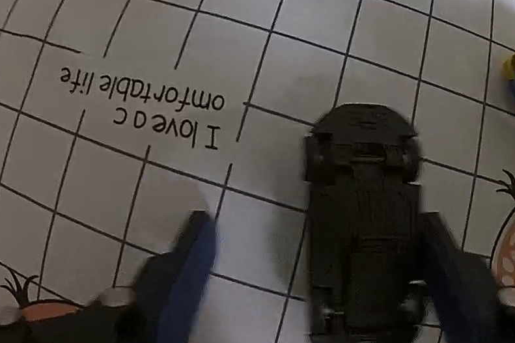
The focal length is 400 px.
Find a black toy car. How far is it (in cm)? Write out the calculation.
Pixel: (362, 150)
Edge pixels: (308, 231), (417, 228)
Size in the image = sqrt((417 - 308)^2 + (231 - 228)^2) = 109 px
Real size ≈ 3.3 cm
Distance from the camera = focal length * real size / size in the image = 400 * 3.3 / 109 = 12.1 cm
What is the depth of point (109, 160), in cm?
12.7
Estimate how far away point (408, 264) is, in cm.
11.1
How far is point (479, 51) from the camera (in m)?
0.15
